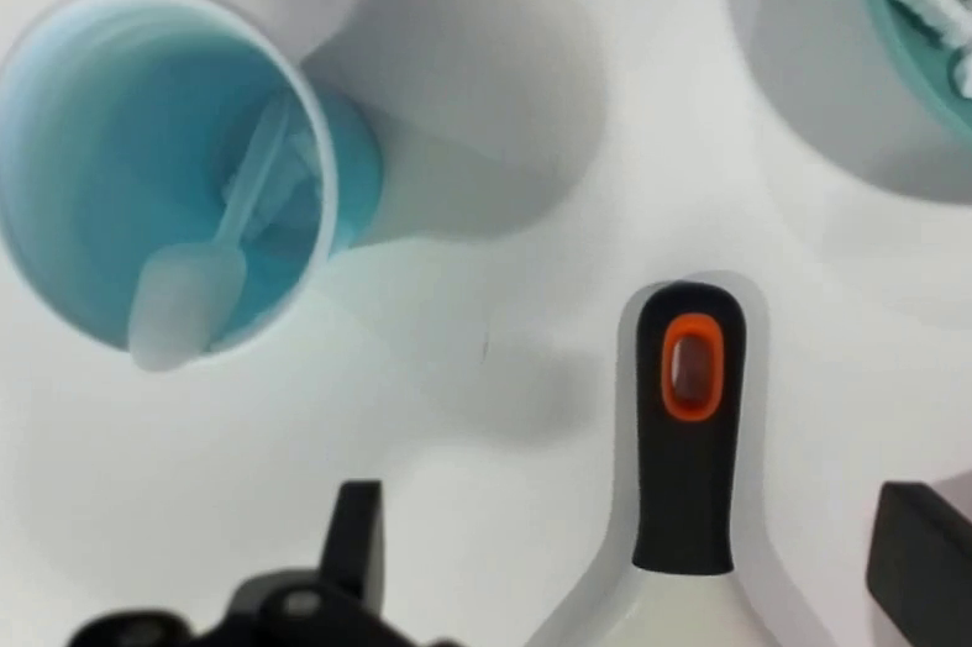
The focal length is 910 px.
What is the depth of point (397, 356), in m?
0.362
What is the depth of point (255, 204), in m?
0.306
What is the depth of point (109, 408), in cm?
39.4
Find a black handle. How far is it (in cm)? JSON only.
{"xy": [691, 403], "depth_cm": 32.8}
